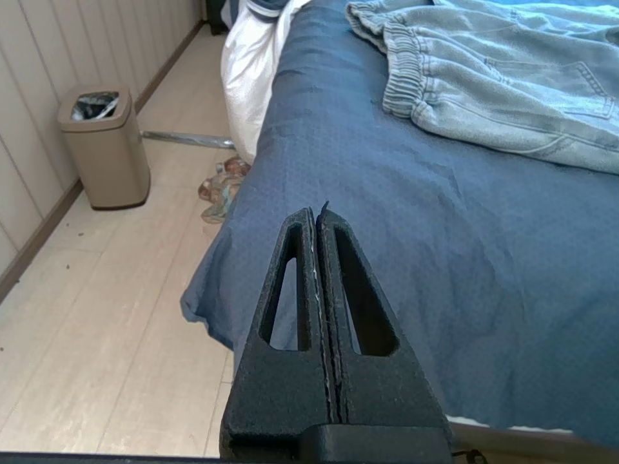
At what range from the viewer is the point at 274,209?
367mm

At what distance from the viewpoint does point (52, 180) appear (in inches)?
42.39

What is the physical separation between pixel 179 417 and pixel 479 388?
574 millimetres

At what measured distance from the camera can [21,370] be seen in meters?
0.824

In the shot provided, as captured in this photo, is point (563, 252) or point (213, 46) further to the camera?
point (213, 46)

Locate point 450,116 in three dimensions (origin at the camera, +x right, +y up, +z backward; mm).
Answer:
(146, 121, -452)

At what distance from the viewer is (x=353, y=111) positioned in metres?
0.471

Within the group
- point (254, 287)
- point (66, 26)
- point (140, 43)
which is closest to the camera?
point (254, 287)

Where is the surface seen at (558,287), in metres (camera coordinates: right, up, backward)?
(0.210, -0.048, -0.369)

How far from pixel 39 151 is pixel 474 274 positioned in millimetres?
1074

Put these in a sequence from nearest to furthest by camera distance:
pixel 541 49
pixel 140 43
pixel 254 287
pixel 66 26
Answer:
pixel 254 287 < pixel 541 49 < pixel 66 26 < pixel 140 43

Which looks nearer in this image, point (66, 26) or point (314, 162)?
point (314, 162)

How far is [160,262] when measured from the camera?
3.418 feet

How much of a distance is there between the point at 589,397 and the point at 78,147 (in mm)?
1114

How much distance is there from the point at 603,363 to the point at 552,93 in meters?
0.298

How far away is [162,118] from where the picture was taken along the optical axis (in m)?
1.505

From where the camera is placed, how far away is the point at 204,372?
2.775 feet

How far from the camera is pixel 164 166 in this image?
1334mm

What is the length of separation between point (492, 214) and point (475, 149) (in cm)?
9.0

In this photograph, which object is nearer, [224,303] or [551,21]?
[224,303]

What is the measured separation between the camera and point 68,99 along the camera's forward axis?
1.054m

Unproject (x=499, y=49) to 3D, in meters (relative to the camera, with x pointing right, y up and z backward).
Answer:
(0.245, 0.237, -0.564)

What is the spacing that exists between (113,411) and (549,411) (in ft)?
2.382
